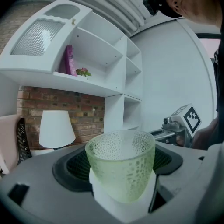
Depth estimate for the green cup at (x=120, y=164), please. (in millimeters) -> 49
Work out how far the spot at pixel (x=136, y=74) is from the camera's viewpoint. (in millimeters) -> 631
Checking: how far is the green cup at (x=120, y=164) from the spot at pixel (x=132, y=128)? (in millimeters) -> 641
